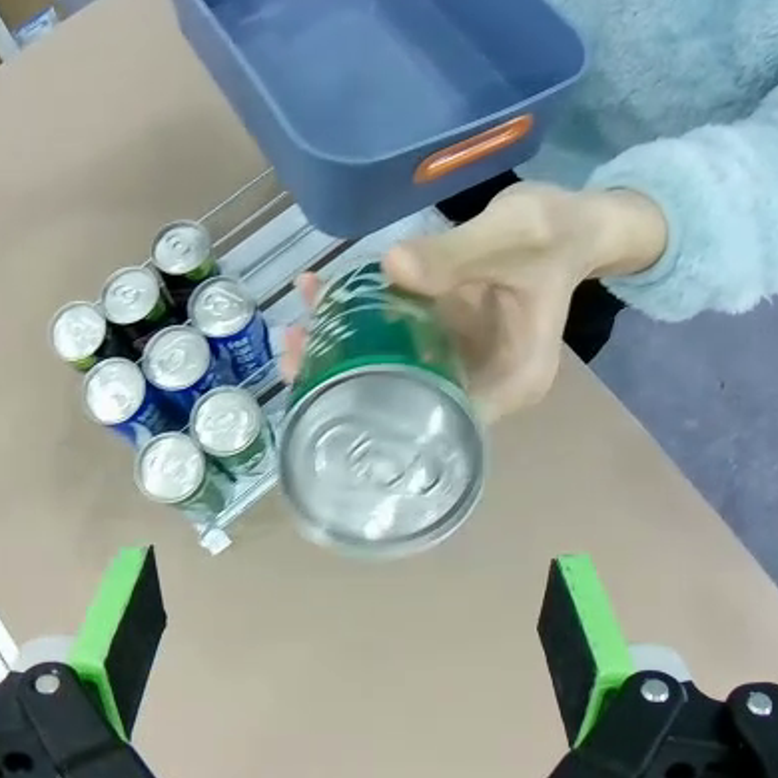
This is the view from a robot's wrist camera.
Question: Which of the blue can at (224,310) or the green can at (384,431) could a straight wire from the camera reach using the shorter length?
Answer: the green can

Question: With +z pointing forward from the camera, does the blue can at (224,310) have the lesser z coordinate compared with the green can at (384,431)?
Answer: no

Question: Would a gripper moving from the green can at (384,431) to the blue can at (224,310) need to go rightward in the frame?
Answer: no

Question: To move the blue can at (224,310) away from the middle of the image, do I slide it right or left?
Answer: left

